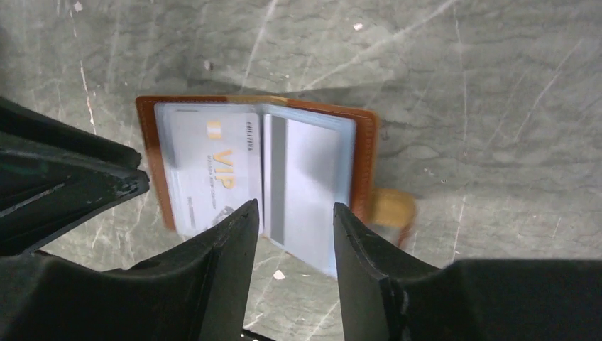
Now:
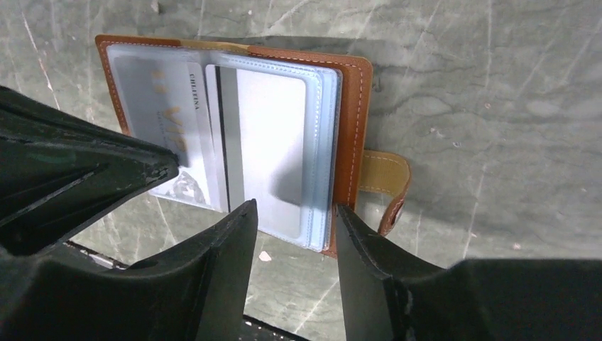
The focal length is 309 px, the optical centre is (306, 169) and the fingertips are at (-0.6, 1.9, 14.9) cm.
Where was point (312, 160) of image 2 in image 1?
[333, 191]
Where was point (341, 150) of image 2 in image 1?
[356, 183]
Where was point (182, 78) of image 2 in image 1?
[239, 126]
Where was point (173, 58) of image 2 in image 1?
[232, 110]
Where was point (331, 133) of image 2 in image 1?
[348, 169]
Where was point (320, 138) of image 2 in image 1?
[339, 172]
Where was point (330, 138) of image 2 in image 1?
[347, 172]
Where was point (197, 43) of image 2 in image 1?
[242, 96]
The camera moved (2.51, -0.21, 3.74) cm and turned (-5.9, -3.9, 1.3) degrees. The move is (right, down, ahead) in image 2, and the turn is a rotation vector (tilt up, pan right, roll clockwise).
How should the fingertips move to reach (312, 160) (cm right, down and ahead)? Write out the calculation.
In image 1: (333, 191)
Lens distortion: small
With the camera's turn undone = (333, 191) rotated by (5.9, 3.9, -1.3) degrees = (354, 158)
Parallax in x = 354 - 312 = 42 px
Pixels from centre = 354 - 306 = 48 px
Depth = (focal length × move right - pixels from centre × move ahead) / parallax = (309 × 2.51 - 48 × 3.74) / 42 = (775.59 - 179.52) / 42 = 596.07 / 42 = 14.2 cm
Right of the camera = (x - centre x) × depth / focal length = (312 - 306) × 14.2 / 309 = 0.3 cm
Down from the camera = (y - centre y) × depth / focal length = (160 - 169) × 14.2 / 309 = -0.4 cm
From the fingertips = (right, down, depth) - fingertips = (0.3, -0.4, 14.2) - (-0.6, 1.9, 14.9) = (0.9, -2.3, -0.7) cm
Is that point where the fingertips would close? no
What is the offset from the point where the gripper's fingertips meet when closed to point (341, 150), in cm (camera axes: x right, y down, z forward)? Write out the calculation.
In image 1: (356, 183)
Lens distortion: small
With the camera's turn undone = (356, 183) rotated by (5.9, 3.9, -1.3) degrees = (378, 150)
Parallax in x = 378 - 341 = 37 px
Pixels from centre = 378 - 306 = 72 px
Depth = (focal length × move right - pixels from centre × move ahead) / parallax = (309 × 2.51 - 72 × 3.74) / 37 = (775.59 - 269.28) / 37 = 506.31 / 37 = 13.7 cm
Right of the camera = (x - centre x) × depth / focal length = (341 - 306) × 13.7 / 309 = 1.6 cm
Down from the camera = (y - centre y) × depth / focal length = (150 - 169) × 13.7 / 309 = -0.8 cm
From the fingertips = (right, down, depth) - fingertips = (1.6, -0.8, 13.7) - (-0.6, 1.9, 14.9) = (2.2, -2.7, -1.2) cm
Is that point where the fingertips would close? no
